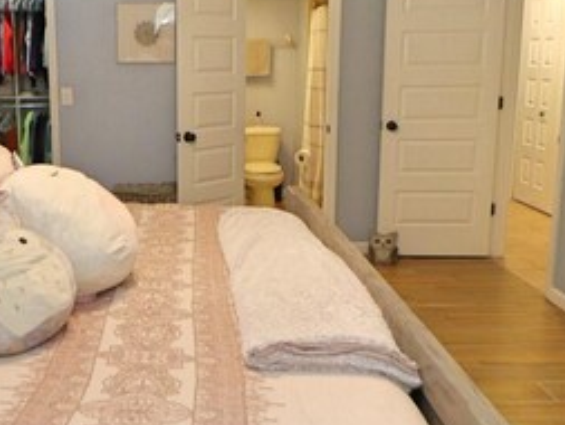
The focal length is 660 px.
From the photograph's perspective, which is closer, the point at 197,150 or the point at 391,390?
the point at 391,390

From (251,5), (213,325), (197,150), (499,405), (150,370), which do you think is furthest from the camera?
(251,5)

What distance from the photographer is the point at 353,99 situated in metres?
4.65

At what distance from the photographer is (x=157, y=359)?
1431 mm

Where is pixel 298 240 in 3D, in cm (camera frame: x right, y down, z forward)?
(3, 9, 216)

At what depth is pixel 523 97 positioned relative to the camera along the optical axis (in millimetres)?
6640

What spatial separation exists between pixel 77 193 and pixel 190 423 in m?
0.84

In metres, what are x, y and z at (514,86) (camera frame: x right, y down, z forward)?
(1.47, -0.83, 4.68)

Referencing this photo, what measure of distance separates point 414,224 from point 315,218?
93.1 inches

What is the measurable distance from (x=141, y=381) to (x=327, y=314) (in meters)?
0.45

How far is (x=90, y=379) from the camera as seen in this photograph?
4.36 ft

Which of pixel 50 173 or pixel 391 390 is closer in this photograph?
pixel 391 390

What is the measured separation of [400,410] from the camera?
4.37 ft

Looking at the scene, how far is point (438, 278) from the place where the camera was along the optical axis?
4438 millimetres

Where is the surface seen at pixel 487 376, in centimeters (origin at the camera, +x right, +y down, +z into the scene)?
(86, 71, 313)

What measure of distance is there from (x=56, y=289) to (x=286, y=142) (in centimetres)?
514

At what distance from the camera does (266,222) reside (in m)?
2.43

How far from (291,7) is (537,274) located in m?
3.22

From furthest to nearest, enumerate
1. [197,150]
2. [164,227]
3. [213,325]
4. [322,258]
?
1. [197,150]
2. [164,227]
3. [322,258]
4. [213,325]

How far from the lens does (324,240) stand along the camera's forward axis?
2.41 metres

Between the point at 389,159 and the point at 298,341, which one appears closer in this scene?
the point at 298,341

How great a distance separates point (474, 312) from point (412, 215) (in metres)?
1.06

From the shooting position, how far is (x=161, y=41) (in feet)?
14.1
